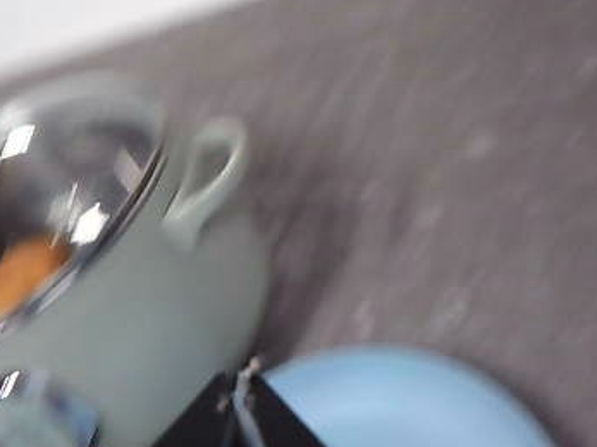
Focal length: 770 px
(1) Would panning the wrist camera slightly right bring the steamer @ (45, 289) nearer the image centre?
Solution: No.
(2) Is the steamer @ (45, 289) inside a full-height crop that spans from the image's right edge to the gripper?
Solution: No.
